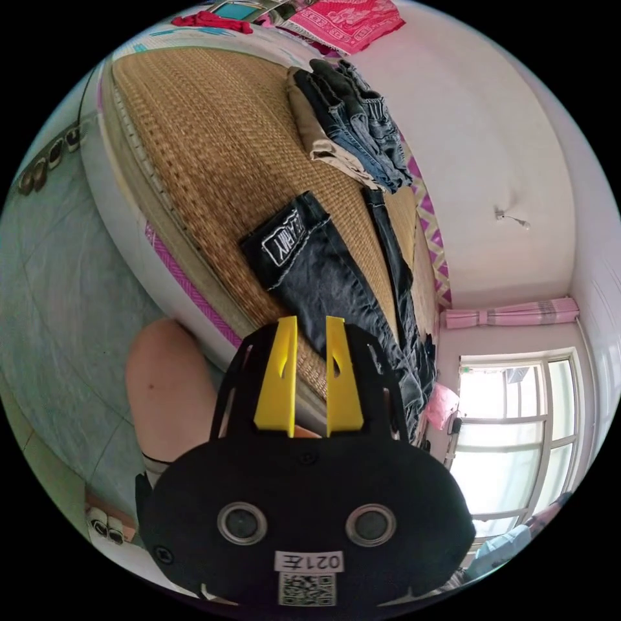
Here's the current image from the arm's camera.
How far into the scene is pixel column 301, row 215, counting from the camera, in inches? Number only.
10.9
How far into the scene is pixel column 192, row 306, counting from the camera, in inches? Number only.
8.6
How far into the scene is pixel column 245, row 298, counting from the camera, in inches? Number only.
8.3
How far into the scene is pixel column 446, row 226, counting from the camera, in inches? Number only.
81.9
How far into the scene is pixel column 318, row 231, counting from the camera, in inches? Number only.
12.5
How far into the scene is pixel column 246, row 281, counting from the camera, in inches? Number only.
8.2
